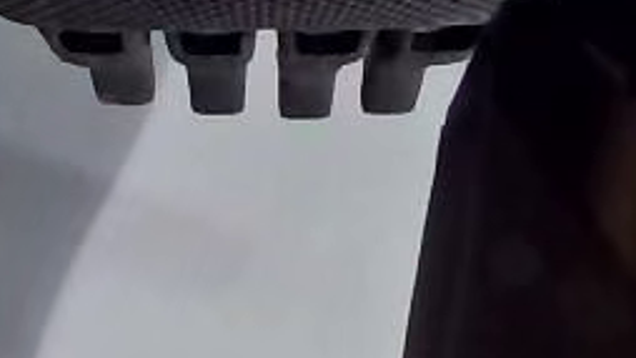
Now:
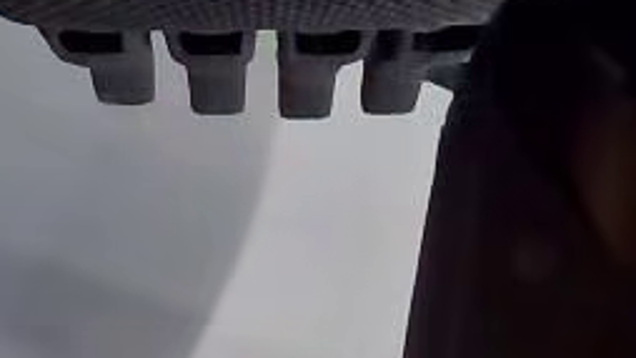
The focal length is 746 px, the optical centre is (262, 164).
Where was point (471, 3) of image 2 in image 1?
on the gripper
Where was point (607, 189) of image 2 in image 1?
on the gripper
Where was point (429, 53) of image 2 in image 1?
on the gripper
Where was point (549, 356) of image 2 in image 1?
on the gripper
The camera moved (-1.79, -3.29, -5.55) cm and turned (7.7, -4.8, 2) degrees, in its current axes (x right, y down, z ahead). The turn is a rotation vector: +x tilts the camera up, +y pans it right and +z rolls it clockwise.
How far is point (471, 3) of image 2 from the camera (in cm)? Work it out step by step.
Same point in image 1: it moves with the camera, so can't triangulate
Depth by eye ≈ 7.5 cm
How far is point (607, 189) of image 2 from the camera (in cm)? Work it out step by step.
Same point in image 1: it moves with the camera, so can't triangulate
Depth by eye ≈ 5.0 cm
